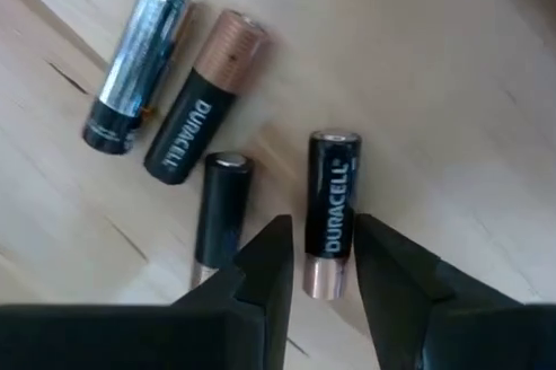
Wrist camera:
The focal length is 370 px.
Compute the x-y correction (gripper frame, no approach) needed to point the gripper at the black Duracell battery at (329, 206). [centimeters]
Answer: 0.1 cm to the right; 1.3 cm up.
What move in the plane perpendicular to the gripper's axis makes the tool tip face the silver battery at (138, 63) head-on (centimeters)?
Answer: 4.6 cm to the left; 4.9 cm up.
